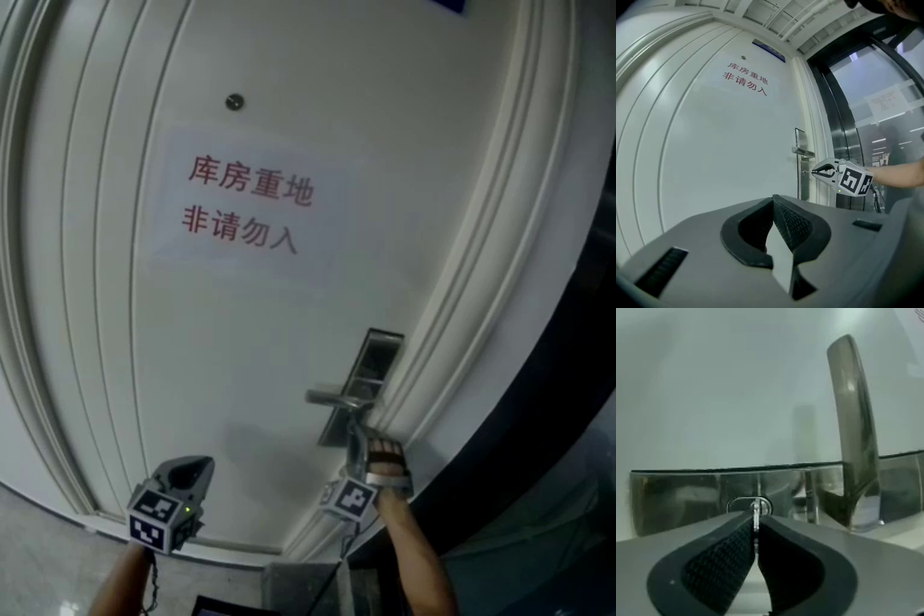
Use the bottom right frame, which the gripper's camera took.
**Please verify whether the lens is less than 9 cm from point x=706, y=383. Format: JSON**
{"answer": false}

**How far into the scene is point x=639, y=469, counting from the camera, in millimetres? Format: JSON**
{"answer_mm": 150}

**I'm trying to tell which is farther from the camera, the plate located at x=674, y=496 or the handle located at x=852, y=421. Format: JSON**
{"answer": "plate"}

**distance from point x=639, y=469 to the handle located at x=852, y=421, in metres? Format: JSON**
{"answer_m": 0.196}

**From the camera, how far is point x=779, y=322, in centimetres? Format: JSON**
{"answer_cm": 16.4}

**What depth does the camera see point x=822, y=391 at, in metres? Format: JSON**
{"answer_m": 0.163}

